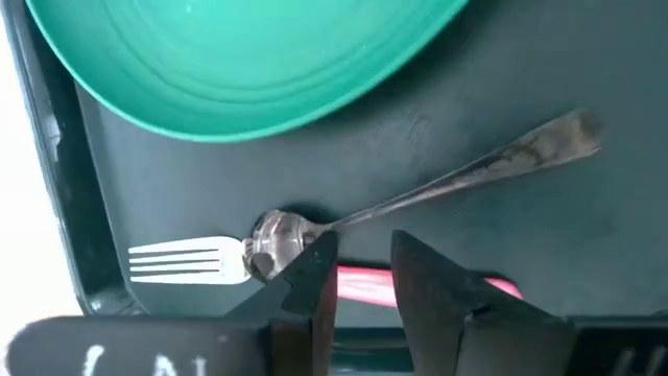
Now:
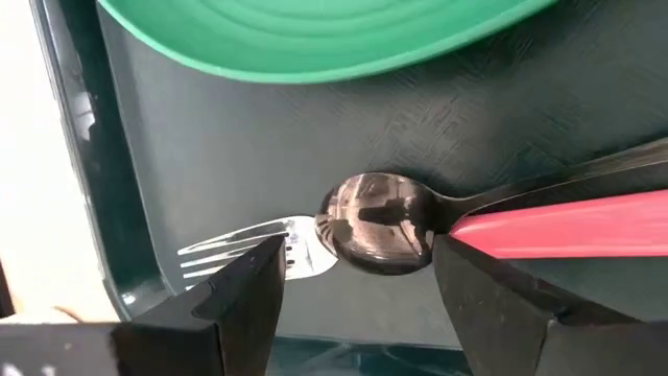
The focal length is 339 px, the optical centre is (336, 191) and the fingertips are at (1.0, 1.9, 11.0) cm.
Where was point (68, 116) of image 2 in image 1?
[41, 140]
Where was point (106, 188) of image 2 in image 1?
[78, 213]
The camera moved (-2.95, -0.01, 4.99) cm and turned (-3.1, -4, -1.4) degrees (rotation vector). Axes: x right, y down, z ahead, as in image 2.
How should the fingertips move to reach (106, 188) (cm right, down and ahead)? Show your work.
Match in image 1: (78, 213)
Lens distortion: small
Without the rotation = (78, 213) rotated by (3.1, 4, 1.4) degrees = (114, 188)
Disparity in x = 114 − 106 = 8 px, too small to triangulate
Depth ≈ 18.3 cm
Right of the camera ≈ -12.6 cm
Down from the camera ≈ -0.2 cm
From the fingertips = (right, down, depth) − fingertips = (-12.6, -0.2, 18.3) − (1.0, 1.9, 11.0) = (-13.6, -2.1, 7.3) cm
Between the fingers? no
